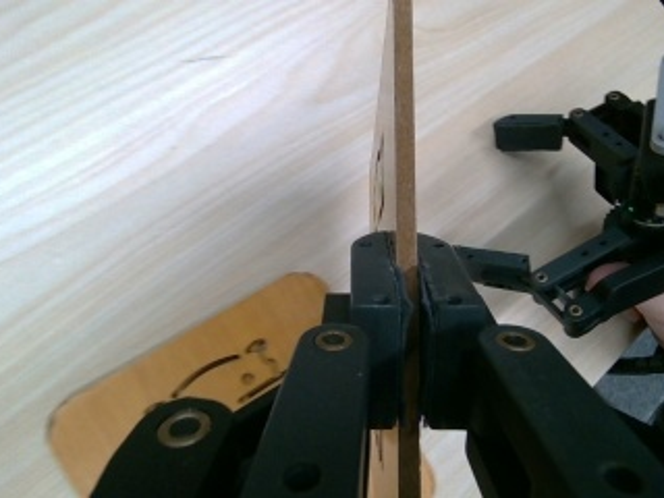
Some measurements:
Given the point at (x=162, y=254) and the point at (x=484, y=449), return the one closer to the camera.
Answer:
point at (x=484, y=449)
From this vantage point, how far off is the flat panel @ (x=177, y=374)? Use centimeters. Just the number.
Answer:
21.5
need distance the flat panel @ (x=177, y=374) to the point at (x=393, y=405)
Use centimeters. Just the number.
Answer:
16.2
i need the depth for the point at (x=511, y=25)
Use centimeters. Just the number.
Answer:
31.3
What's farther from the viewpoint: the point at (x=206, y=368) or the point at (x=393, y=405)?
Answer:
point at (x=206, y=368)
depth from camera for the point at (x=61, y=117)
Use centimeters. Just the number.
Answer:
23.6
